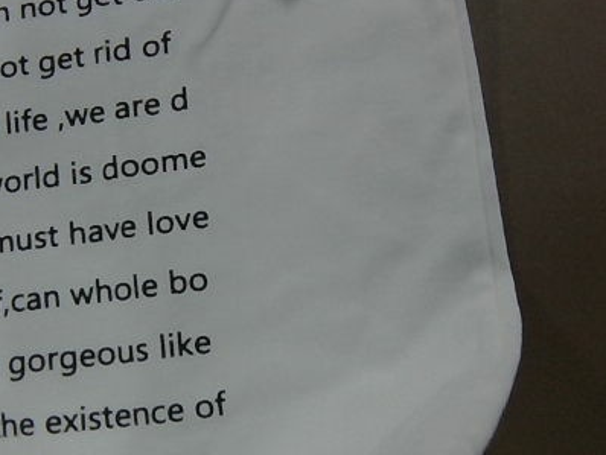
What's the camera depth reading for point (285, 302)? [millimetres] Leave out the unit. Answer: 244
Estimate depth: point (437, 11). [millimetres] Leave out the unit. Answer: 256
From where this photo was taken, how far away is point (393, 96)? [millimetres] Leave out the unit. Answer: 252
Find the distance between point (174, 200) and the camera. [millimetres] Leave out the unit. Answer: 249
Checking: how far is point (561, 385) from my camera right now? [millimetres] Leave out the unit. Answer: 240
Calculate the distance from point (393, 96) to point (285, 302). [millimetres] Leave out the unit. Answer: 82
What depth would a depth sensor at the camera report for point (570, 408)? [millimetres] Leave out the unit. Answer: 239
